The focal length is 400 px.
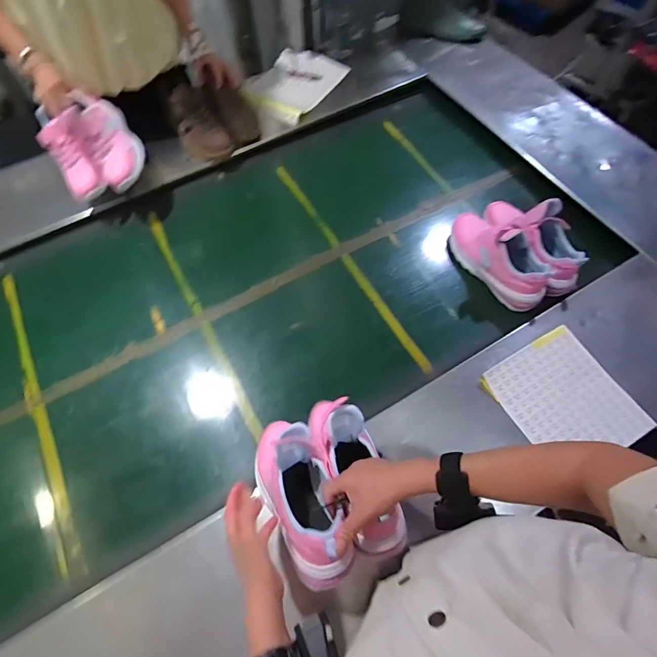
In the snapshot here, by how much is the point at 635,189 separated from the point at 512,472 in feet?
2.687

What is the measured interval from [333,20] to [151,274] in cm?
79.6

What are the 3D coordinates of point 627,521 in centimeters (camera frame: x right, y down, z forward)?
(21.2, 13.7, 28.5)

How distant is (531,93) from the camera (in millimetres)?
1016

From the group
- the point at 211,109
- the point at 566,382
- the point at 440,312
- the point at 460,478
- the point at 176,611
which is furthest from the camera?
the point at 211,109

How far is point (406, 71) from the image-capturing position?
1.098 meters

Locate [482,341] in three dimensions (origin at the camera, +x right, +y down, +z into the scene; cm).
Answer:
(32.0, 2.7, 83.6)

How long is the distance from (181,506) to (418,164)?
3.042 feet

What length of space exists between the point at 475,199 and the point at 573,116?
368mm

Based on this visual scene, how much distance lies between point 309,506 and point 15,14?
109.4 cm

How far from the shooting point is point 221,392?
0.768 meters

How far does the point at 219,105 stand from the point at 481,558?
1079mm

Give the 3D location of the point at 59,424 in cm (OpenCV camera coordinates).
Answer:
(-49.3, 17.7, 73.6)

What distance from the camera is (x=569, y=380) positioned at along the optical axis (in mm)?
724

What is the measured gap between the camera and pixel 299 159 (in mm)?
1077

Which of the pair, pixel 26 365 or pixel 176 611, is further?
pixel 26 365

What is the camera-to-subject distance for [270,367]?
795mm

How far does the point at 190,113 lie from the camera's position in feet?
3.157

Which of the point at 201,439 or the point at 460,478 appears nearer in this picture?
the point at 460,478

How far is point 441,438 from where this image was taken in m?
0.844

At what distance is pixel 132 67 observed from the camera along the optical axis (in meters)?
0.893

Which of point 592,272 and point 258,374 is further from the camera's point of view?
point 592,272

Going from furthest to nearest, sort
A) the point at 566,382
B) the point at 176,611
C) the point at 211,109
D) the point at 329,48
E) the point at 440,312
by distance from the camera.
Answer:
the point at 329,48, the point at 211,109, the point at 440,312, the point at 566,382, the point at 176,611
